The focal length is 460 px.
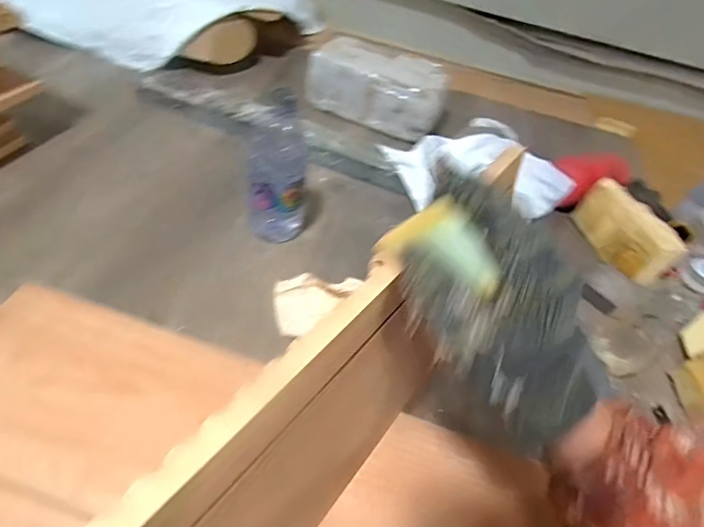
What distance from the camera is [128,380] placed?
0.381m

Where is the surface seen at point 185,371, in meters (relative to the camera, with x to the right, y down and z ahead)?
(-0.143, 0.093, 0.390)

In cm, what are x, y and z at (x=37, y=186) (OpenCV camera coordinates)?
(-40.8, -10.0, 58.4)

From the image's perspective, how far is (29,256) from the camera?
507 mm

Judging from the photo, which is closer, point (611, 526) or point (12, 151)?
point (611, 526)

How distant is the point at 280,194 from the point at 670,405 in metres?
0.517

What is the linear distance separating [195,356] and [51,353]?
0.120 m

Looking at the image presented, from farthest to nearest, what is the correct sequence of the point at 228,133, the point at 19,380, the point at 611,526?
the point at 228,133
the point at 19,380
the point at 611,526

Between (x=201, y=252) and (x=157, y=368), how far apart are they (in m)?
0.206

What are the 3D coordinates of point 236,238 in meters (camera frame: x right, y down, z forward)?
(-0.149, -0.032, 0.582)

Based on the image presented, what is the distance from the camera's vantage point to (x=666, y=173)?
3.080ft

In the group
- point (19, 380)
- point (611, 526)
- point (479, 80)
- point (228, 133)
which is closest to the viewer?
point (611, 526)

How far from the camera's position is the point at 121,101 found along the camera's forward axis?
28.62 inches

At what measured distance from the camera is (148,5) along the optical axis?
79.6cm

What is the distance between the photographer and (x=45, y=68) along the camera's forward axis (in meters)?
0.750

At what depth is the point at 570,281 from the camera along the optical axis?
235mm

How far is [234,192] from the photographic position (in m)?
0.622

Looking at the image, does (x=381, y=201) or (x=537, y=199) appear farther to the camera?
(x=537, y=199)

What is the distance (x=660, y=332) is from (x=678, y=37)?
1187 millimetres

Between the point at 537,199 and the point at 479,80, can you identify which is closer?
the point at 537,199

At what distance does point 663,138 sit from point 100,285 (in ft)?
3.389

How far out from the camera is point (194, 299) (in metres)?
0.519

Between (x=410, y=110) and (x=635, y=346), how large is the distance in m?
0.474
